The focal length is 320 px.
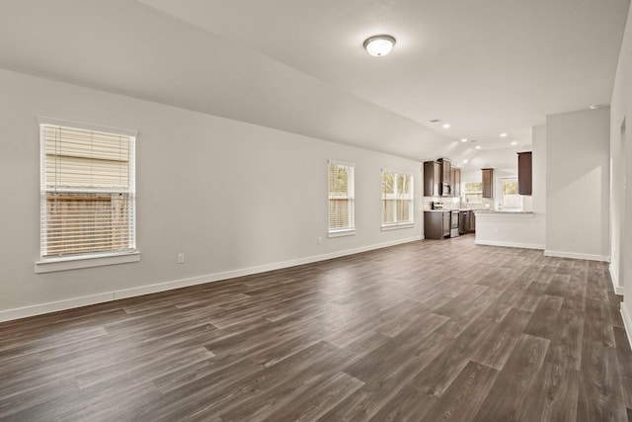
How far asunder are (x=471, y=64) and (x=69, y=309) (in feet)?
18.5

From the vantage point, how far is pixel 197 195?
4578mm

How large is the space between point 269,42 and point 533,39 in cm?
290

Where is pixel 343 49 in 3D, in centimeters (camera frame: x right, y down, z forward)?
(32, -188, 369)

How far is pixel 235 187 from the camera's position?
5023 mm

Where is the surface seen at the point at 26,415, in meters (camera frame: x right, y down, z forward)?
(-1.60, 1.13, 1.74)

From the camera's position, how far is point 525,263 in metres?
5.94

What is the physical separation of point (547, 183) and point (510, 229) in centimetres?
180

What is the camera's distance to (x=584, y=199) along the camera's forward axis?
6.22 m

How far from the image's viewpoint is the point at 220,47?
3.58 meters

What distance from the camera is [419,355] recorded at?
7.86ft

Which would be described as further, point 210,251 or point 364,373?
point 210,251

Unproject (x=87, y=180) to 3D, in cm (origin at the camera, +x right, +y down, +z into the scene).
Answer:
(-266, -36, 368)

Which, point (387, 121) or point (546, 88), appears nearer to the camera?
point (546, 88)

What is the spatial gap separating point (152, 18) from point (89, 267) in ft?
9.09

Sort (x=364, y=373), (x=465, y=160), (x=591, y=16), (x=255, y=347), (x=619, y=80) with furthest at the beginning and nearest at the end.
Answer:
(x=465, y=160)
(x=619, y=80)
(x=591, y=16)
(x=255, y=347)
(x=364, y=373)

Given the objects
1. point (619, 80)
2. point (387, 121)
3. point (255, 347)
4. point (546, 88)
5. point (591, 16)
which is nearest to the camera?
point (255, 347)

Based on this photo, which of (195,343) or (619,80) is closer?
(195,343)

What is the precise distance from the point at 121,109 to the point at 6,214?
5.35 ft

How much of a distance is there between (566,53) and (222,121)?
4608mm

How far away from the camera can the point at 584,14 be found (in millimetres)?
3012

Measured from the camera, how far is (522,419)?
1667 mm

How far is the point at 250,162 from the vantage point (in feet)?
17.1
